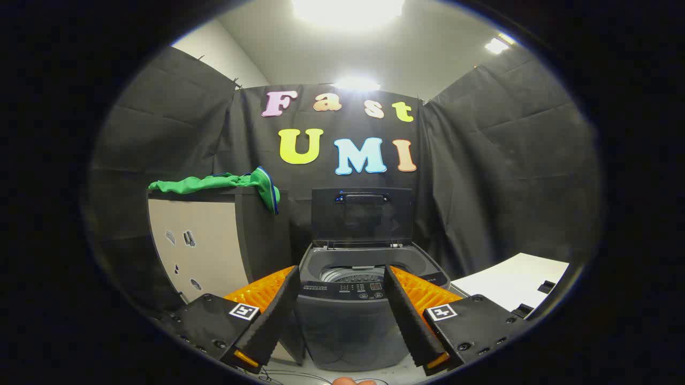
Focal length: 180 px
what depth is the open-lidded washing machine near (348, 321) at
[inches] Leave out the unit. 10
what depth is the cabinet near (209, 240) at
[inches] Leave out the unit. 10
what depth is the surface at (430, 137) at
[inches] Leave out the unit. 48
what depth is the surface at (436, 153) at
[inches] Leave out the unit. 46
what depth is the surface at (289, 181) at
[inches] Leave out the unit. 44
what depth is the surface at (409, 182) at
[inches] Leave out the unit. 49
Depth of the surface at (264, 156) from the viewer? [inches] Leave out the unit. 43
